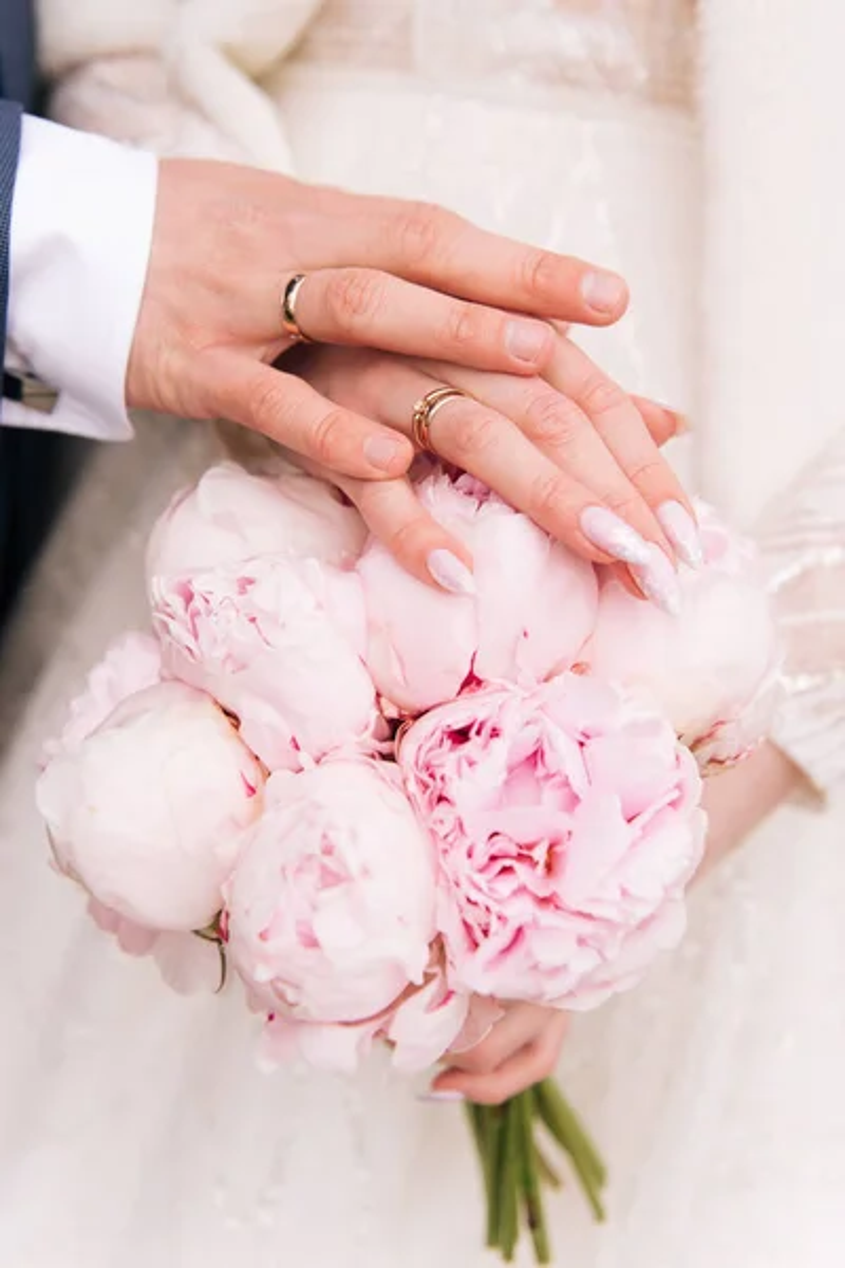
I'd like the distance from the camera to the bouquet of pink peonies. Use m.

0.579 m

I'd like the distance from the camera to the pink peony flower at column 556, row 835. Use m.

0.562 m

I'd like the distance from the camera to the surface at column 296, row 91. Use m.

0.850 m

